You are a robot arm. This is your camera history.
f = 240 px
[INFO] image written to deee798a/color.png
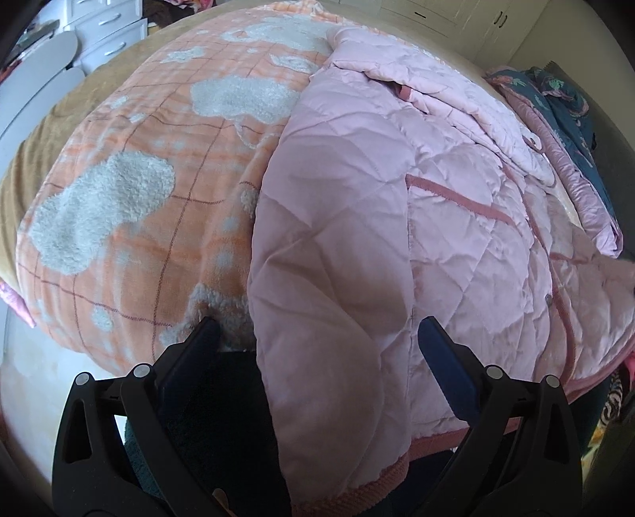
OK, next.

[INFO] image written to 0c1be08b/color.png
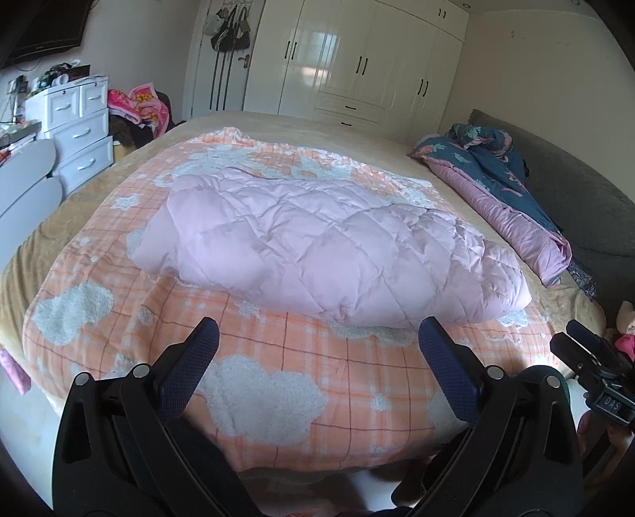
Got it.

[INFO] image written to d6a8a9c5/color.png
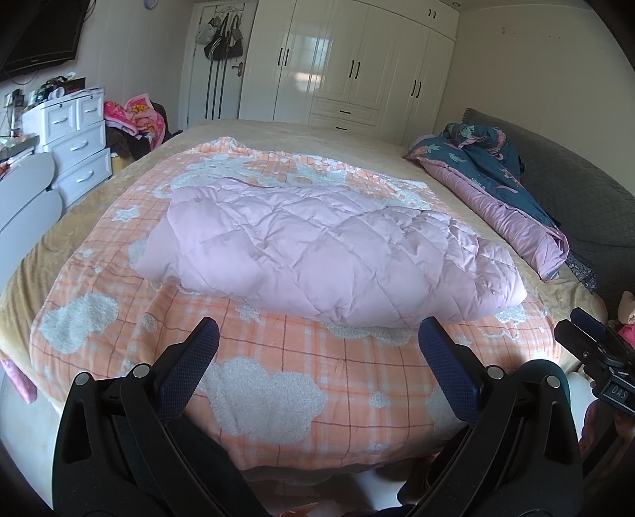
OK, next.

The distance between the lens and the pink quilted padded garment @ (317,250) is 257 millimeters.
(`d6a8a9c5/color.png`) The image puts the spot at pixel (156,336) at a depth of 216 millimeters.
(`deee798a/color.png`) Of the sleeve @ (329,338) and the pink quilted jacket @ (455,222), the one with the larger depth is the pink quilted jacket.
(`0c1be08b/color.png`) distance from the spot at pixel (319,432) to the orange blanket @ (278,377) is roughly 74 millimeters
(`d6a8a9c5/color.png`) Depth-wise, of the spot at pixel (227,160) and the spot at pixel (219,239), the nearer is the spot at pixel (219,239).
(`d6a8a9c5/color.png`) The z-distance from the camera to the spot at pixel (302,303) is 246 millimeters.
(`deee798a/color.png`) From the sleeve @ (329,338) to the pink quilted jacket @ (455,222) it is 131 millimeters.
